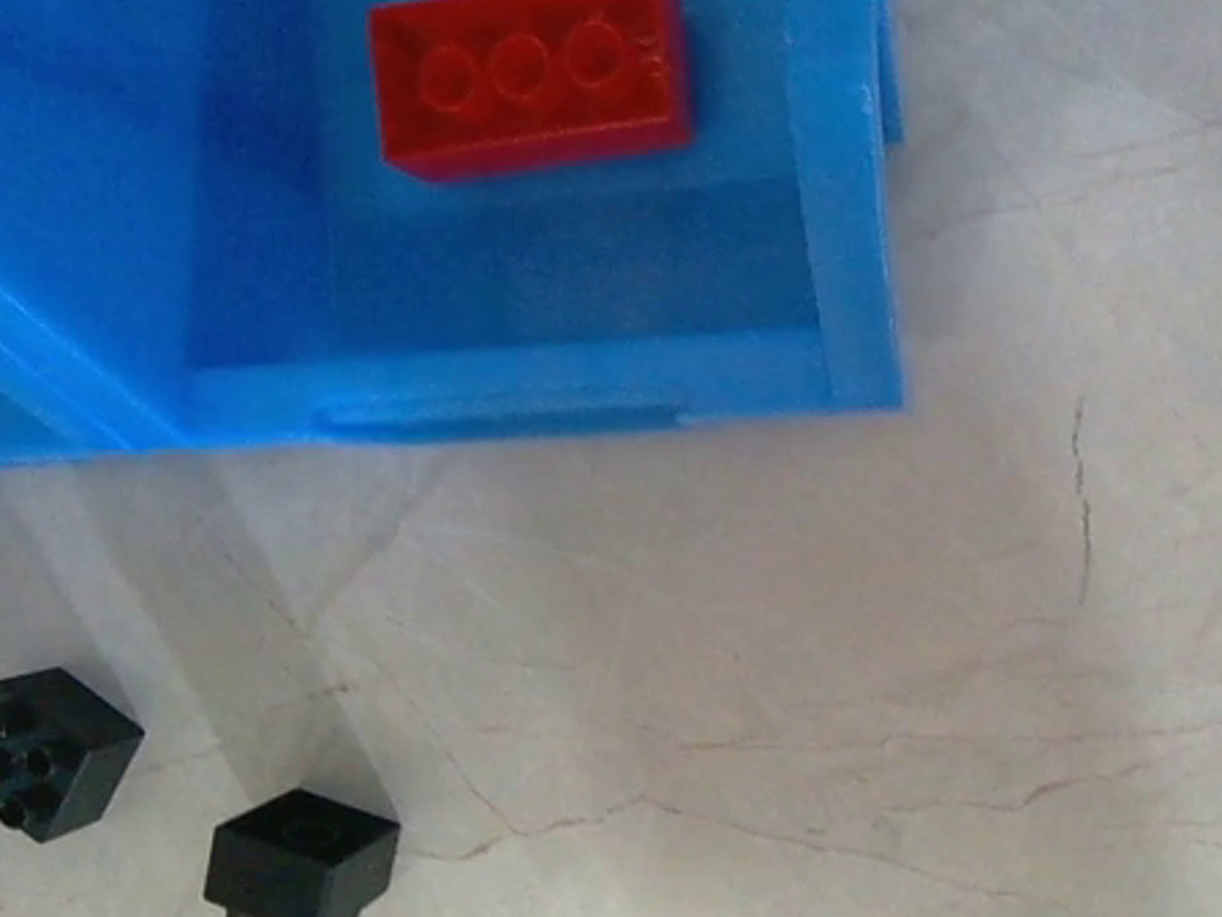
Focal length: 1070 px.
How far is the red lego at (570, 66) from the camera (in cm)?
22.8
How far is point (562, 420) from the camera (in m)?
0.22
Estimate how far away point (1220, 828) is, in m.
0.24
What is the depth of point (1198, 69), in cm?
22.0
